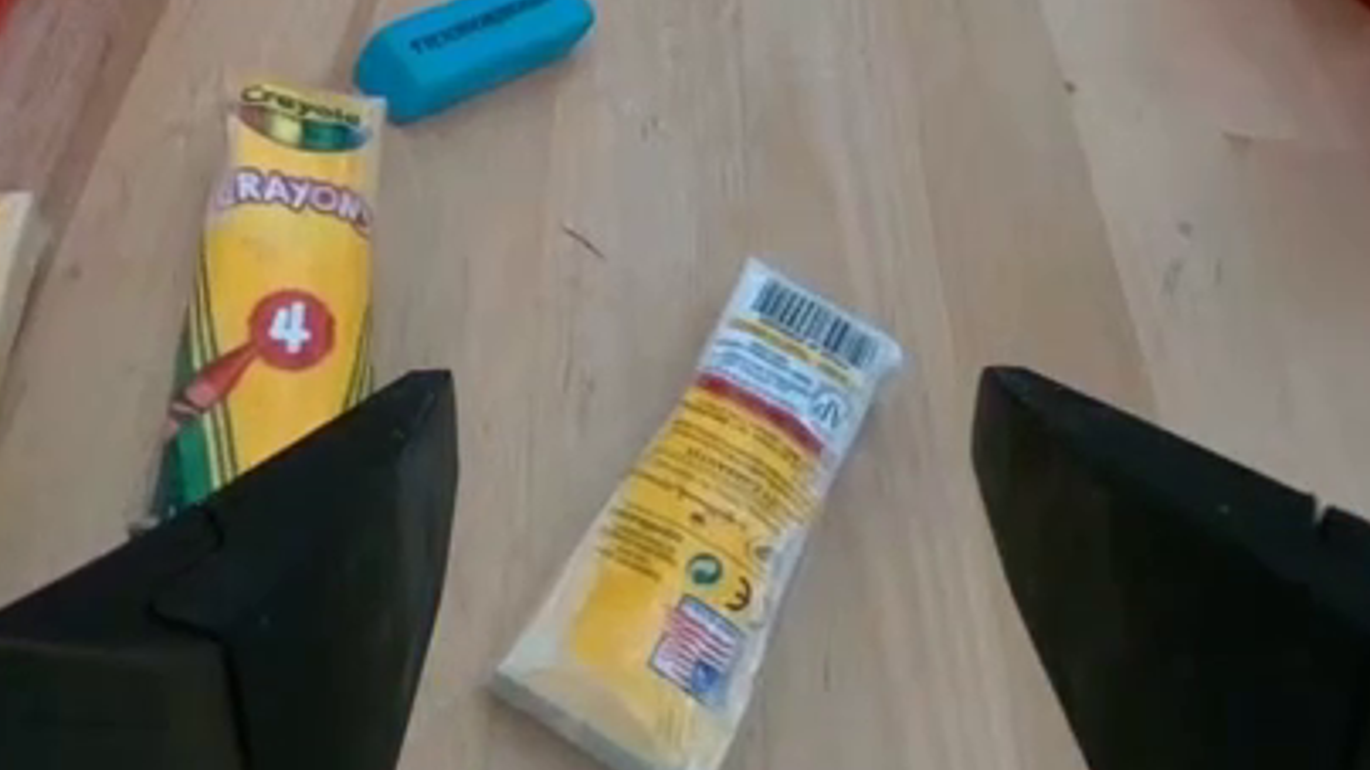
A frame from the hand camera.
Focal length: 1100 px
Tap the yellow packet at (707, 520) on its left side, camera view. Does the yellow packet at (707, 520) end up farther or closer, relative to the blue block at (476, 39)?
farther
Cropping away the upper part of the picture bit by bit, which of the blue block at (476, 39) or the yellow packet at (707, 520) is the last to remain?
the yellow packet
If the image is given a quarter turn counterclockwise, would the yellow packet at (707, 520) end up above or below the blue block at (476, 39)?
above
